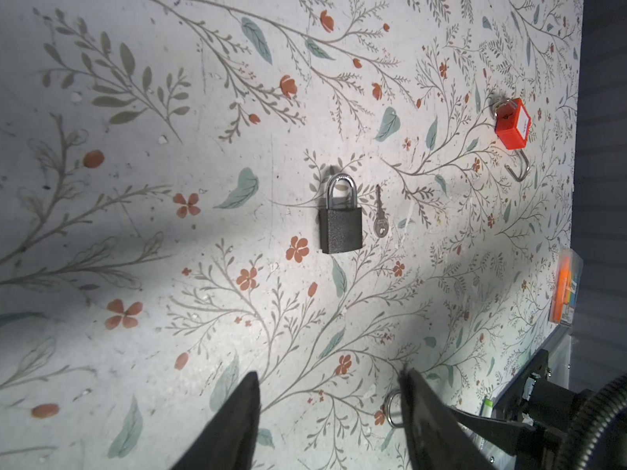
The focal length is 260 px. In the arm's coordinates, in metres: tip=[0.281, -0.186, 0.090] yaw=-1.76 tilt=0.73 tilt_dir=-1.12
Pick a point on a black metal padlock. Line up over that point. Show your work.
Black metal padlock: pixel (340, 227)
Going straight down, the gripper lands at: (250, 321)
Error right in the picture ≈ 0.057 m
Error up in the picture ≈ 0.051 m
Picture right, in the arm's axes = (cos(yaw), sin(yaw)) = (cos(-1.76), sin(-1.76)) = (-0.188, -0.982)
Picture up, in the arm's axes = (-sin(yaw), cos(yaw)) = (0.982, -0.188)
Move = error right · picture right + error up · picture up = 0.057 · (-0.188, -0.982) + 0.051 · (0.982, -0.188) = (0.039, -0.066) m
New position = tip + move = (0.281, -0.186) + (0.039, -0.066) = (0.320, -0.252) m
Length of the move = √(0.039² + (-0.066)²) = 0.077 m
Lined up already (within 0.02 m)? 0.077 ≥ 0.02, so no
